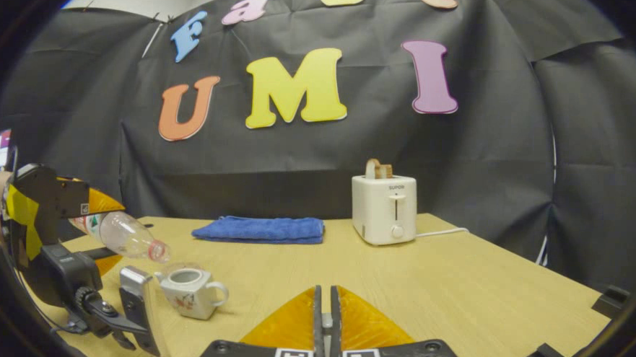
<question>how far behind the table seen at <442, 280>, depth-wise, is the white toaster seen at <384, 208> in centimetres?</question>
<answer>About 18 cm.</answer>
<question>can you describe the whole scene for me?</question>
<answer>a light wooden table stands in front of a dark backdrop decorated with colourful letters. on it are a white toaster with bread sticking out, a folded blue towel and a small white cup or pot with a printed design. on the left, another robot arm is by a clear plastic bottle tipped toward the pot.</answer>
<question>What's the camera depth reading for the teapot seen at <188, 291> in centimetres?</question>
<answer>It's about 19 cm away.</answer>
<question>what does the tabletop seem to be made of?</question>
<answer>light wood or wood laminate</answer>
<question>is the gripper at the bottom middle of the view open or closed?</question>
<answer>it looks nearly closed, with just a narrow gap between the two fingers.</answer>
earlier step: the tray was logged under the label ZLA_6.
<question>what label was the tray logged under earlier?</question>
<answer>the tray was logged under ZLA_6.</answer>
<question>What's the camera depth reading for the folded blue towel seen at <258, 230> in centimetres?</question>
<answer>The depth is 57 cm.</answer>
